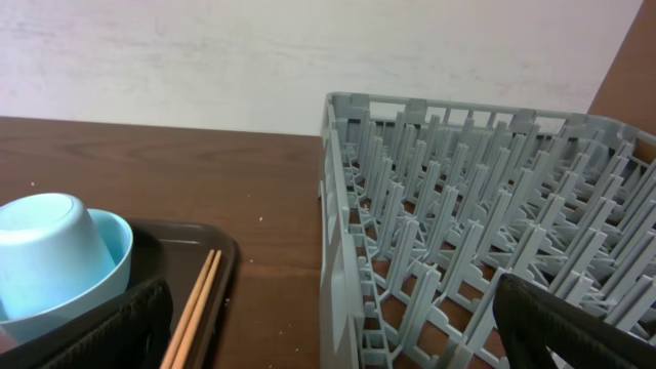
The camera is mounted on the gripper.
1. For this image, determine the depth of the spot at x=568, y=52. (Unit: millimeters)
561 mm
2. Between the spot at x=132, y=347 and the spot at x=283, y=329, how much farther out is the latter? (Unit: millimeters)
192 mm
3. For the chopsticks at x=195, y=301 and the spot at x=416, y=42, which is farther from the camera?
The spot at x=416, y=42
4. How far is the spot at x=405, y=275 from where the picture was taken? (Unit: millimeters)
297 mm
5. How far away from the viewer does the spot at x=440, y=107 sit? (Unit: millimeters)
520 mm
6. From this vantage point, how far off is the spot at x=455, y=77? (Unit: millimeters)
573 mm
